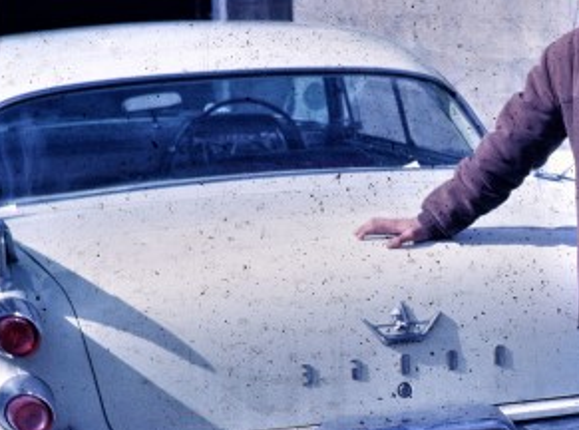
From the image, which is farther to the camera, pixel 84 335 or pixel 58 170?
pixel 58 170

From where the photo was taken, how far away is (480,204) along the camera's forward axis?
4.60m

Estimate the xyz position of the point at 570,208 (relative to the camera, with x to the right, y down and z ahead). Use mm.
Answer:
(842, -21, 5131)

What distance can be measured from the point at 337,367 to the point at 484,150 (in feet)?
2.34

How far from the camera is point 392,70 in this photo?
5794 mm

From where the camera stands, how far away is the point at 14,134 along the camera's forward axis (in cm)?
535

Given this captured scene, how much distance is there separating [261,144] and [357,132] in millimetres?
343

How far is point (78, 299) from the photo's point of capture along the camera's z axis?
4.33 m

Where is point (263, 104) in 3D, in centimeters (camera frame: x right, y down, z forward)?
(-8, -36, 560)

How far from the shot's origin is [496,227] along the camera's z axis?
4.83 meters

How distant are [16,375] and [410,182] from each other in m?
1.54

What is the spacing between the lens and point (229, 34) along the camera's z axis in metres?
5.87

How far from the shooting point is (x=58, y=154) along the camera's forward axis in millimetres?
5272

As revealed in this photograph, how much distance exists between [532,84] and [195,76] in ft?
4.75

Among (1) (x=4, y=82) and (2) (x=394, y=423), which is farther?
(1) (x=4, y=82)

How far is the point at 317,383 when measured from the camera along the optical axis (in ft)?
14.3

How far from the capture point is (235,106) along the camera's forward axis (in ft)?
18.2

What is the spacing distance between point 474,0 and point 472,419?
204 inches

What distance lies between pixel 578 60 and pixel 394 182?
107cm

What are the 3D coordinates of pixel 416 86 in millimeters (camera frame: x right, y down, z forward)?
(430, -433, 5794)
